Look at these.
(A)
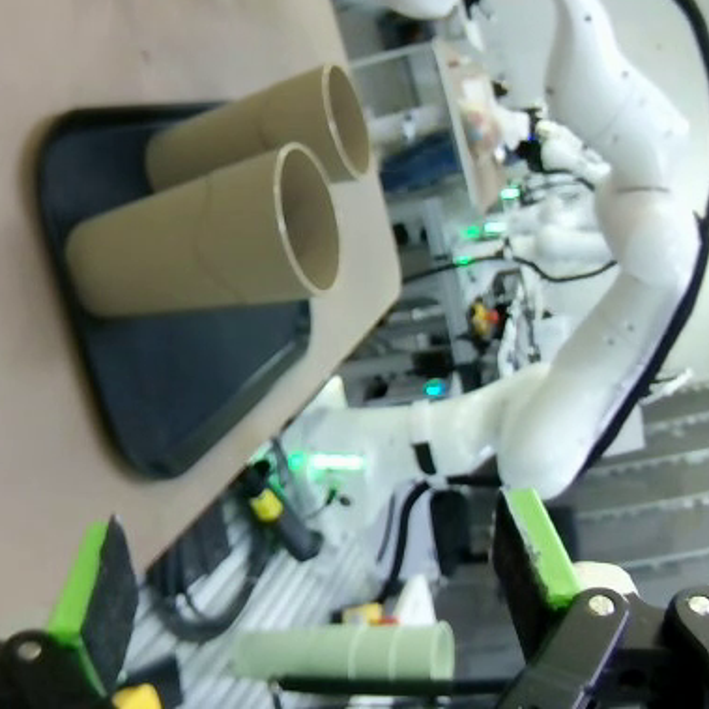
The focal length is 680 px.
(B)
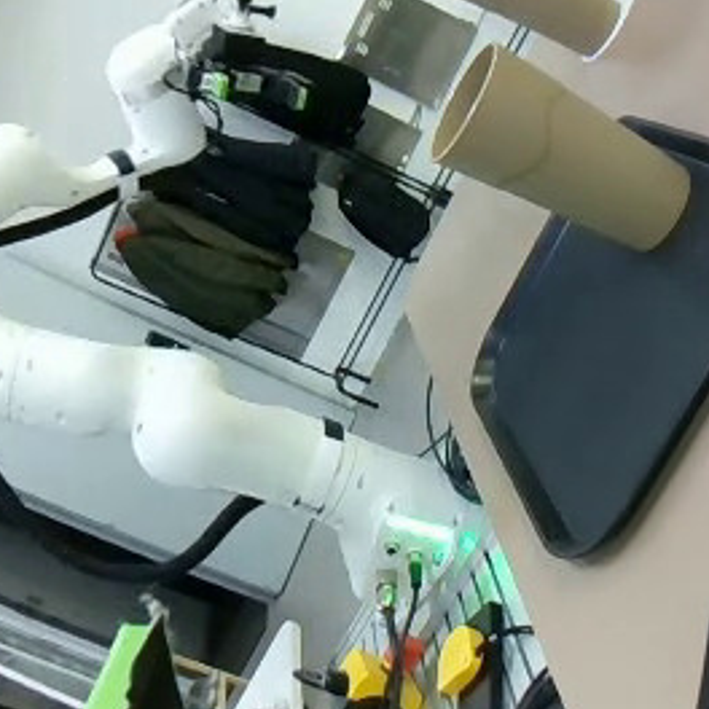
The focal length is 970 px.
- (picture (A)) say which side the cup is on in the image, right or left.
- Left.
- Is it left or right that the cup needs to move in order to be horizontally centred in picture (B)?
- Left.
